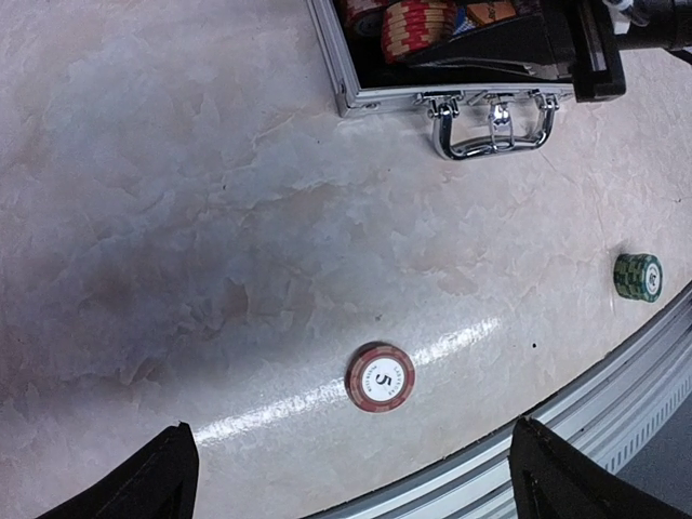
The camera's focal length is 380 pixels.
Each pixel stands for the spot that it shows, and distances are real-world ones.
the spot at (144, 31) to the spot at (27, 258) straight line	15.4 cm.
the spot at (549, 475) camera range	7.0 cm.
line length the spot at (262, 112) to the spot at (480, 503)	30.4 cm.
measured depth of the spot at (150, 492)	6.8 cm.
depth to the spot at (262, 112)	20.5 cm.
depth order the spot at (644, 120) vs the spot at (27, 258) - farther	The spot at (644, 120).
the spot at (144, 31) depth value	18.7 cm.
